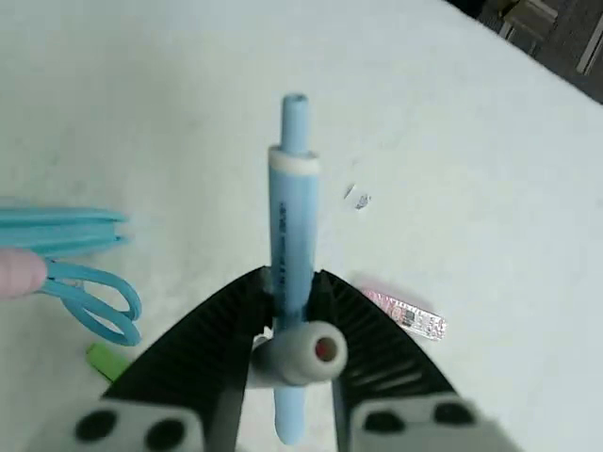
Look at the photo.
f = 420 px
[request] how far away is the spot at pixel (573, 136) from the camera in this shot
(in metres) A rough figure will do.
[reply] Approx. 0.32 m.
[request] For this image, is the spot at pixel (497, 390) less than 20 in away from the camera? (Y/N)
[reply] Y.
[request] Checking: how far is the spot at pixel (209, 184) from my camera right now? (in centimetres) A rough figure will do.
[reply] Approx. 27 cm.
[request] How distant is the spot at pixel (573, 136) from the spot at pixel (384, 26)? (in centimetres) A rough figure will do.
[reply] Approx. 16 cm.
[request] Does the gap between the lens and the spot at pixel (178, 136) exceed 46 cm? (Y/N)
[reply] N.
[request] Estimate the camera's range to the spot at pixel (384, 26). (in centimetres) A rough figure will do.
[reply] Approx. 30 cm.
